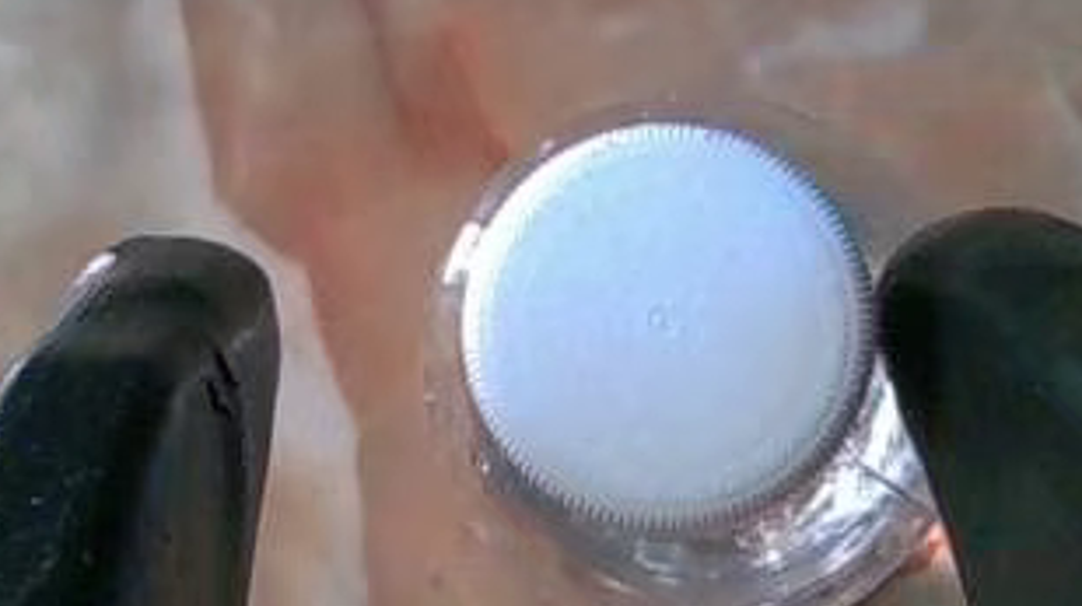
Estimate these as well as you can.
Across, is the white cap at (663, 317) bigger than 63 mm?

no

